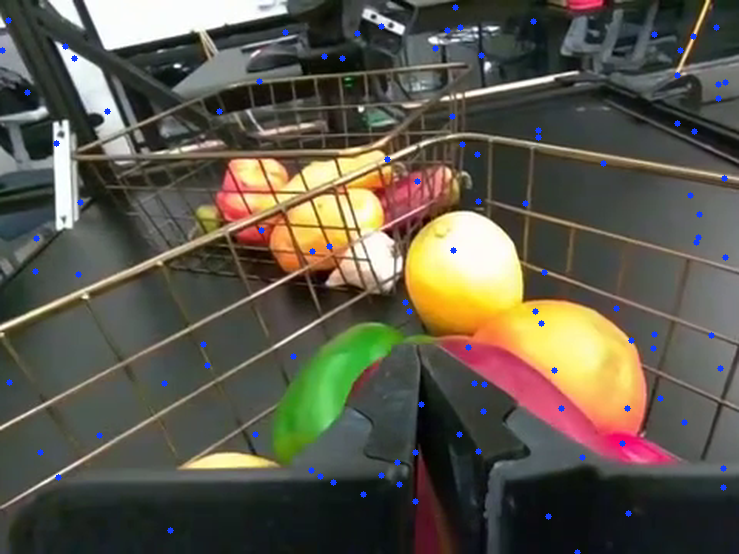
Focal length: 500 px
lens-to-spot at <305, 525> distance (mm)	35
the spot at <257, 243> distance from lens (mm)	460
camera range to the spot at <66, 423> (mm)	314
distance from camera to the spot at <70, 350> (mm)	386
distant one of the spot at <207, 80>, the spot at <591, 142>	spot at <207, 80>
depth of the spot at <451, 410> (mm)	74
